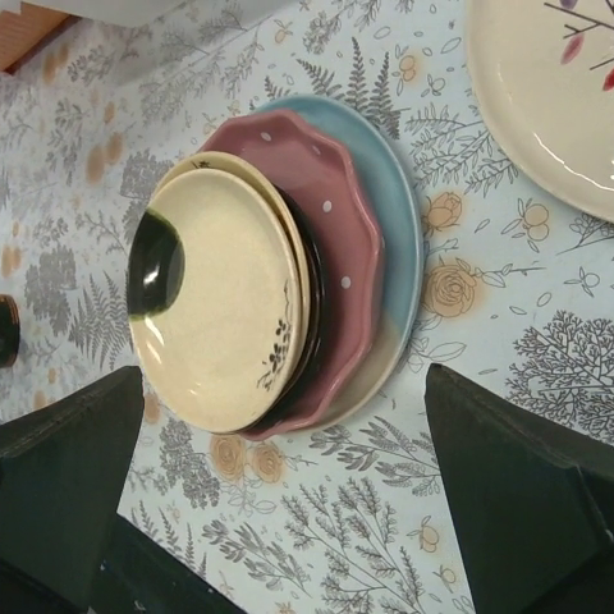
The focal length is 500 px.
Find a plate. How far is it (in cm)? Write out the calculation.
Position in the image: (212, 293)
Edge pixels: (210, 169), (215, 431)
Apparent size = sqrt((215 - 210)^2 + (431 - 169)^2) = 262 px
True size ≈ 14.8 cm
Depth = focal length * true size / apparent size = 500 * 14.8 / 262 = 28.2 cm
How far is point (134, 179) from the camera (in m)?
0.453
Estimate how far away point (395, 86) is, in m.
0.268
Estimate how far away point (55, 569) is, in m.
0.093
